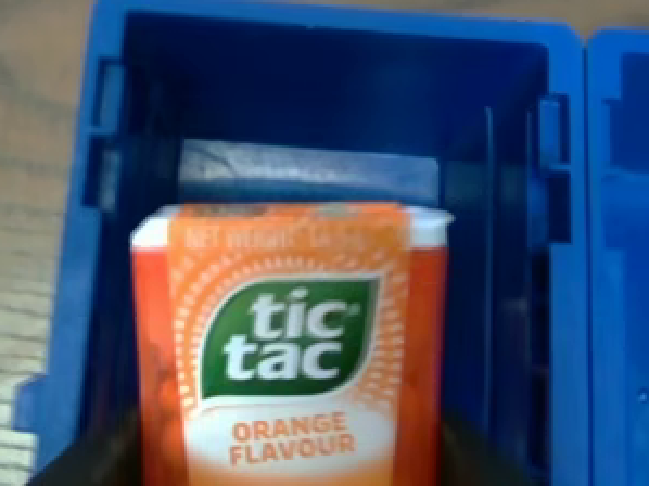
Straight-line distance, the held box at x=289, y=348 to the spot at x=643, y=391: 6 inches.
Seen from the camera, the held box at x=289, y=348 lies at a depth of 3 inches.
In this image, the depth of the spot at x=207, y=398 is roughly 3 inches.
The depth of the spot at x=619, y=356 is 5 inches.
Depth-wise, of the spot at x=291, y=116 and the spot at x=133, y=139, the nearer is the spot at x=133, y=139.
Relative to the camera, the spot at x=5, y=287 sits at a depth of 8 inches.
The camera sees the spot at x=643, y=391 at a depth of 8 inches.
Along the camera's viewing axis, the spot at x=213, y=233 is 3 inches out.
